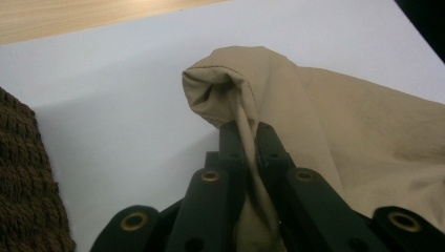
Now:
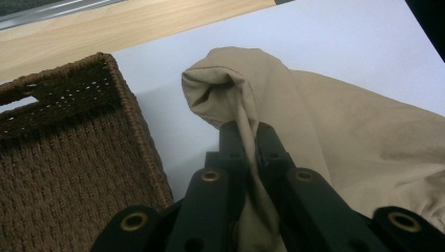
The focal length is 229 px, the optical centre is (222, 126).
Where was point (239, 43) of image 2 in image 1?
[201, 40]
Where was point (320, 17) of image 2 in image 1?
[302, 14]
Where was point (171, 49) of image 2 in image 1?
[101, 46]
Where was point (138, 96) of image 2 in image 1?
[40, 111]
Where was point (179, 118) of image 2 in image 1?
[107, 143]
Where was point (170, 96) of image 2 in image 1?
[94, 110]
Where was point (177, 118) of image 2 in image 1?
[104, 144]
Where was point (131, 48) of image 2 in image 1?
[37, 42]
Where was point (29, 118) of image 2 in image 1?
out of view
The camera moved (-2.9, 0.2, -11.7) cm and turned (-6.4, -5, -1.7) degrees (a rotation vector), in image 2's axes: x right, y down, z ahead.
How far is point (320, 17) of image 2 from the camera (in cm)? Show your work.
Same point in image 1: (302, 14)
Lens distortion: small
Corrected for the turn = (302, 14) rotated by (6.4, 5, 1.7) degrees = (335, -22)
Parallax in y = -22 - 17 = -39 px
Pixels from centre = -22 - 126 = -148 px
Depth = (focal length · move down - pixels from centre · move ahead) / parallax = (229 · 0.2 - (-148) · (-11.7)) / (-39) = (45.8 - 1731.6) / (-39) = -1685.8 / (-39) = 43.2 cm
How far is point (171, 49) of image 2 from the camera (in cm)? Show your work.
Same point in image 1: (101, 46)
Lens distortion: small
Corrected for the turn = (101, 46) rotated by (6.4, 5, 1.7) degrees = (123, 17)
Parallax in x = 123 - 171 = -48 px
Pixels from centre = 123 - 222 = -99 px
Depth = (focal length · move right - pixels from centre · move ahead) / parallax = (229 · (-2.9) - (-99) · (-11.7)) / (-48) = (-664.1 - 1158.3) / (-48) = -1822.4 / (-48) = 38.0 cm
